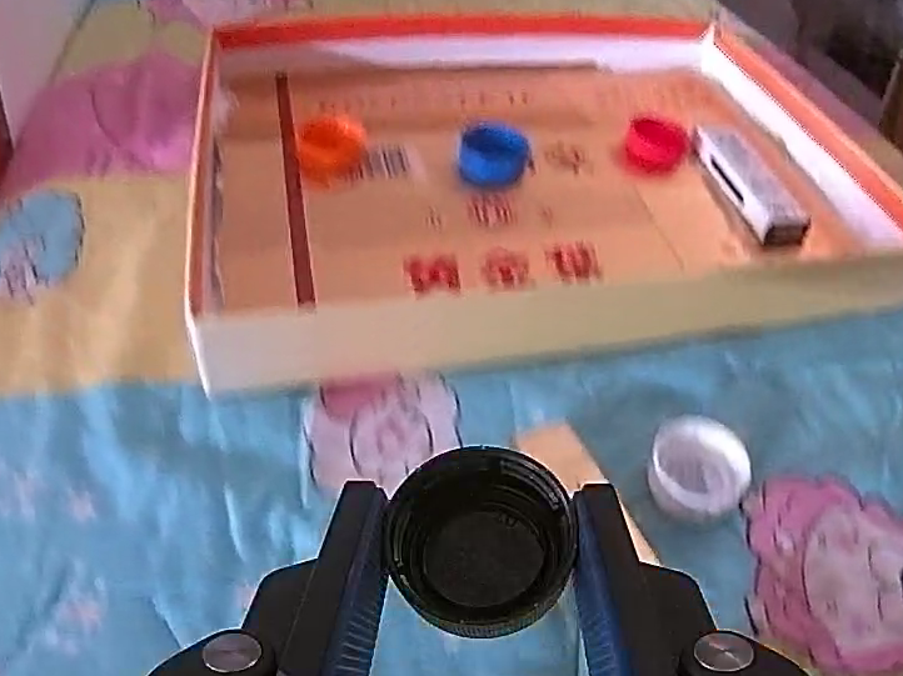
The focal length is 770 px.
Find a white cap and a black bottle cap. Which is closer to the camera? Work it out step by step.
White cap: at (702, 464), depth ≈ 22.8 cm
Black bottle cap: at (478, 541), depth ≈ 12.2 cm
Depths: 12.2 < 22.8
Closer: black bottle cap
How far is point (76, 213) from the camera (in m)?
0.298
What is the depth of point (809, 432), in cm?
24.7
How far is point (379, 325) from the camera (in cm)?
23.1
